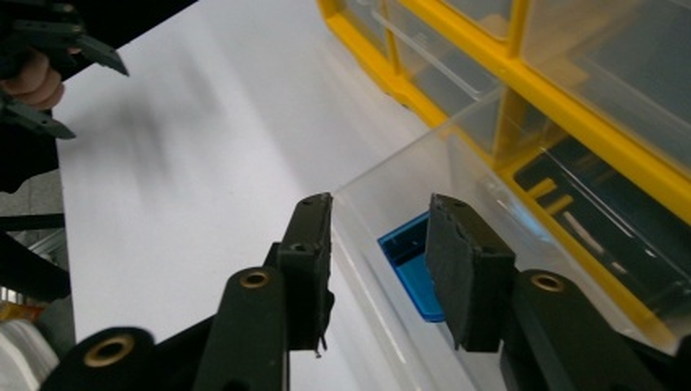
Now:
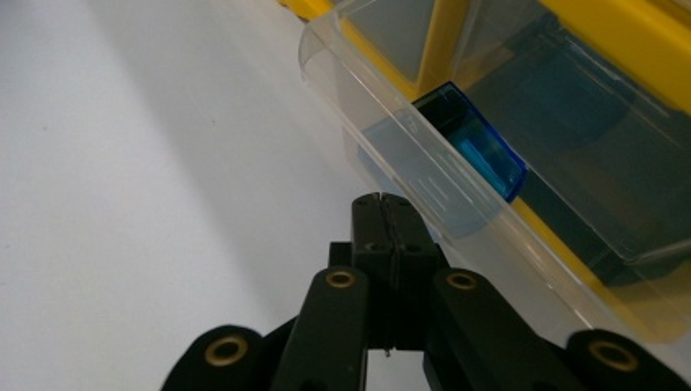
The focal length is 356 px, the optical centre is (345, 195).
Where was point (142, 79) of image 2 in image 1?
[288, 152]
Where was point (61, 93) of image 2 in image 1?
[236, 164]
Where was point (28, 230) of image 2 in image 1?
[220, 258]
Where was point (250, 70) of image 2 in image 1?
[363, 144]
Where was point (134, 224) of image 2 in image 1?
hidden
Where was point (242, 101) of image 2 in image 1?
[357, 168]
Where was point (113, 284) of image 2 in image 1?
hidden
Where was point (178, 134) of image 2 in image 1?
[313, 193]
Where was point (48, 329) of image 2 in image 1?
hidden
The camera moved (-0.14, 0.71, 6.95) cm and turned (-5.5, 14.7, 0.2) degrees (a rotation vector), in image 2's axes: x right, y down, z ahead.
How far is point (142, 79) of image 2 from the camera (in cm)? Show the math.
Match in image 1: (288, 152)
Lens distortion: small
With the camera's turn undone = (288, 152) rotated by (5.5, -14.7, -0.2) degrees = (186, 112)
Disparity in x = 186 - 142 = 44 px
Pixels from centre = 186 - 345 = -159 px
Depth = (focal length × move right - pixels from centre × move ahead) / disparity = (356 × (-0.14) - (-159) × 6.95) / 44 = (-49.84 - (-1105.05)) / 44 = 1055.21 / 44 = 24.0 cm
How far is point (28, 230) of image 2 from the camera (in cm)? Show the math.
Match in image 1: (220, 258)
Lens distortion: small
With the camera's turn undone = (220, 258) rotated by (5.5, -14.7, -0.2) degrees = (107, 230)
Disparity in x = 107 - 28 = 79 px
Pixels from centre = 107 - 345 = -238 px
Depth = (focal length × move right - pixels from centre × move ahead) / disparity = (356 × (-0.14) - (-238) × 6.95) / 79 = (-49.84 - (-1654.1)) / 79 = 1604.26 / 79 = 20.3 cm
